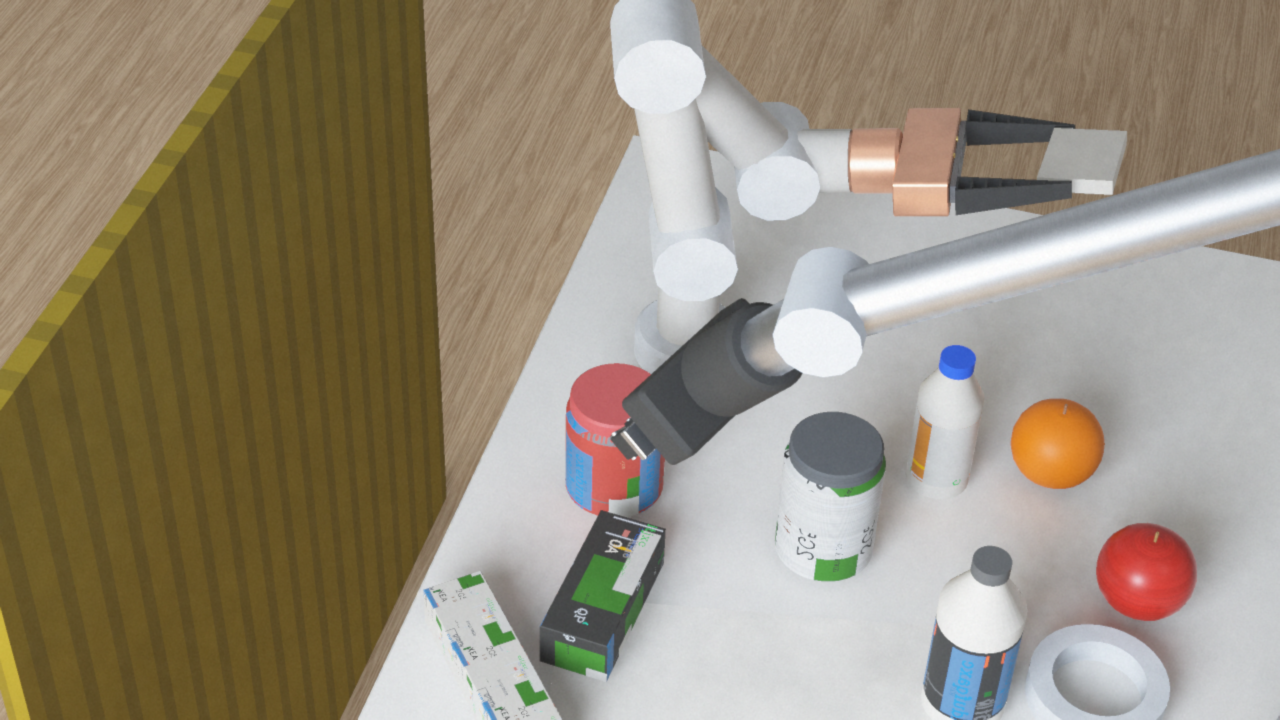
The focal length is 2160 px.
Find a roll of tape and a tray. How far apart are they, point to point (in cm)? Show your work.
Roll of tape: pixel (1100, 650), depth ≈ 176.9 cm
Tray: pixel (1084, 159), depth ≈ 188.6 cm
Gap across the image ≈ 41.3 cm
Depth gap = 188.6 − 176.9 = 11.7 cm
Distance = √(gap across the image² + depth gap²) = √(41.3² + 11.7²) = 42.9 cm
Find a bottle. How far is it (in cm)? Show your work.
Position in the image: (975, 641)
Opposite edges: (934, 627), (1019, 644)
Span in the image = √((1019 − 934)² + (644 − 627)²) = 87 px
Actual span ≈ 6.6 cm
Depth = focal length × actual span / span in the image = 2160 × 6.6 / 87 = 163.9 cm
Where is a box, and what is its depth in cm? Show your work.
Position in the image: (602, 595)
Opposite edges: (566, 669), (637, 520)
Span in the image = √((637 − 566)² + (669 − 520)²) = 165 px
Actual span ≈ 14.4 cm
Depth = focal length × actual span / span in the image = 2160 × 14.4 / 165 = 188.5 cm
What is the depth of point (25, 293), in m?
3.031
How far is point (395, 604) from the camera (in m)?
2.638
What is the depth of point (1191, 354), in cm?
205.4
